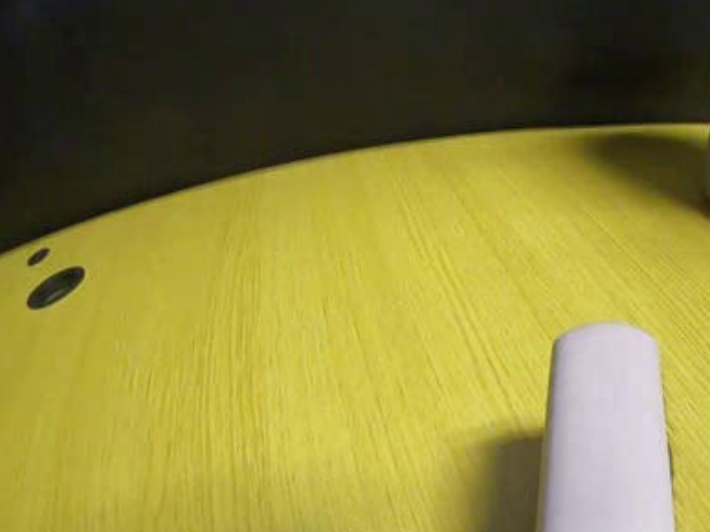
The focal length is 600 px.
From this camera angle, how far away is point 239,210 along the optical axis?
0.447 metres

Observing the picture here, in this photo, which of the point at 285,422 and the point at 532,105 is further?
the point at 532,105

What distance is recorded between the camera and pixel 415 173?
1.489ft

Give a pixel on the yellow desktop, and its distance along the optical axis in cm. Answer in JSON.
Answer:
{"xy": [208, 487], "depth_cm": 22.6}

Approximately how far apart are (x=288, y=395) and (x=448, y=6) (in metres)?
0.336

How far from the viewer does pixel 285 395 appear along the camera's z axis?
10.39 inches

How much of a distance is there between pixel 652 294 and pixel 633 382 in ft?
0.559

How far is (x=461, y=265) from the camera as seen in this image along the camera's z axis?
333 mm

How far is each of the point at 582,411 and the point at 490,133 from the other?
0.422 m

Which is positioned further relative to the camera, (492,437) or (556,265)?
(556,265)

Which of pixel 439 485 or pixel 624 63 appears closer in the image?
pixel 439 485

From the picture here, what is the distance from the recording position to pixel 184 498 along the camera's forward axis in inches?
8.79

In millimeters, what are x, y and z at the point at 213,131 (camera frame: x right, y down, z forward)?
(-123, -128, 466)

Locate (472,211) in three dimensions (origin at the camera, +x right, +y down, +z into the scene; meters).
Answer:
(0.075, -0.041, 0.388)

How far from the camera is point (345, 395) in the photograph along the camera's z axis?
0.256 metres

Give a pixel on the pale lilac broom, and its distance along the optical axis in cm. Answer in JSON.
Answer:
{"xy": [602, 523], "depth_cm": 10.6}

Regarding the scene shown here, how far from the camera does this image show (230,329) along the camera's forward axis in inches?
12.48

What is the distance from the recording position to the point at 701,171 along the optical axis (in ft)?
1.384

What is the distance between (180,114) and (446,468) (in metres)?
0.376
